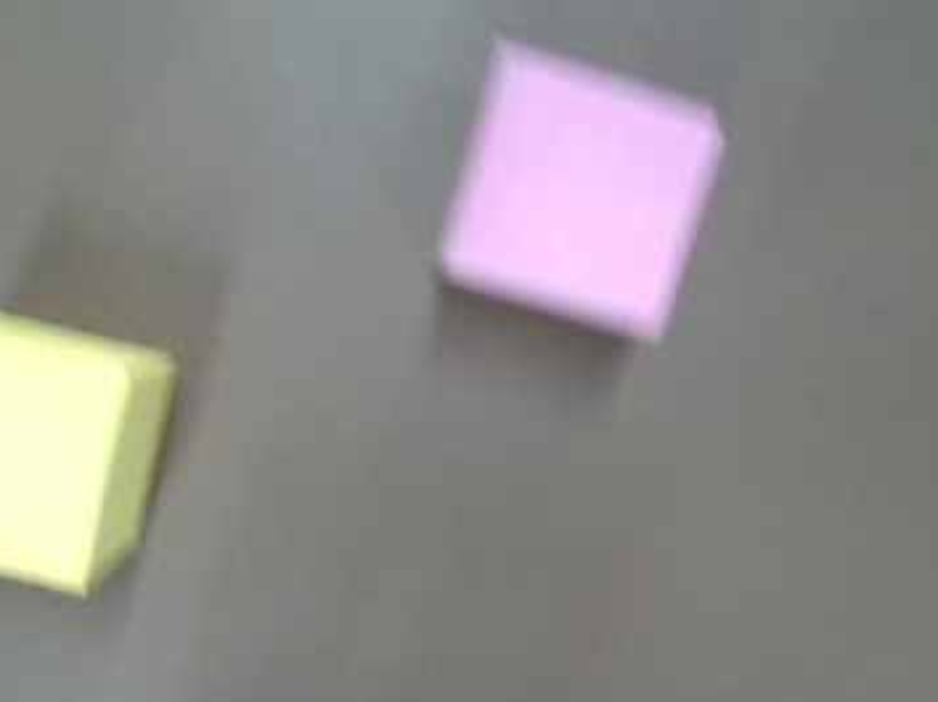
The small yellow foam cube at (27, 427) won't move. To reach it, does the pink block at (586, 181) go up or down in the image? Down.
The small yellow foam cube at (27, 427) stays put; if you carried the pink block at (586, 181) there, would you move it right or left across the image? Left.
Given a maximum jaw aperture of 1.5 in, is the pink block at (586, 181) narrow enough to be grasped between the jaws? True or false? False.
